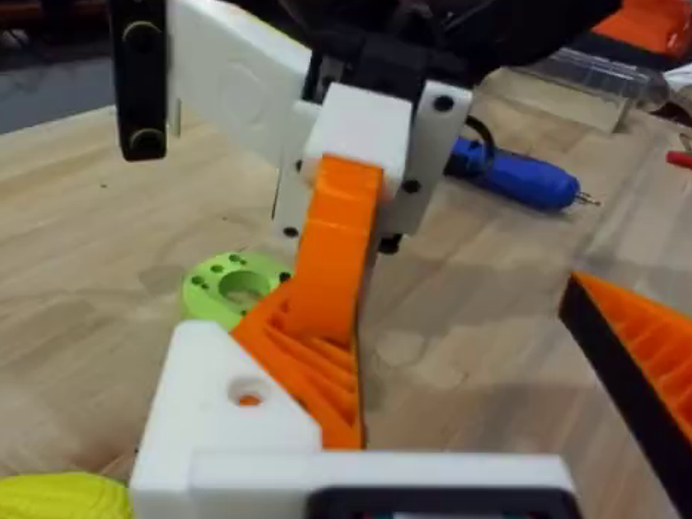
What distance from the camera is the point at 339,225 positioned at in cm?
14.1

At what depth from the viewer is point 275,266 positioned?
41.9 cm

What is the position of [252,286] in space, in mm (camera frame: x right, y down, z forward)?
(-73, 21, 415)

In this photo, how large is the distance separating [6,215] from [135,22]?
0.936 ft

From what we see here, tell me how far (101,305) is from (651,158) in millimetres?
709

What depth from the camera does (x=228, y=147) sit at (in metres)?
0.61

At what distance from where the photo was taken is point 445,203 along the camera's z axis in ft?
1.89

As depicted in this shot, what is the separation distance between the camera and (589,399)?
0.39 meters

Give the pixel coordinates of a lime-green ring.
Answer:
[229, 284]

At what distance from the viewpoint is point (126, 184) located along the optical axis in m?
0.52

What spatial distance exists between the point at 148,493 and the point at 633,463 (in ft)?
1.15

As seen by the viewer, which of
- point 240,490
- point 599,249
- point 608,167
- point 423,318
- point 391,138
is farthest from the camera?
point 608,167

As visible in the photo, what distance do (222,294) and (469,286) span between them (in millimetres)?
213

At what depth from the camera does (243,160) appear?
588 millimetres

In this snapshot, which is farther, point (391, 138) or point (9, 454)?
point (9, 454)

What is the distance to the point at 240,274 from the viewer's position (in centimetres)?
41.2

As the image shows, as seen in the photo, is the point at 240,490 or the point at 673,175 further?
the point at 673,175

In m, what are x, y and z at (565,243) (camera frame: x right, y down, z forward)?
(0.218, -0.016, 0.548)
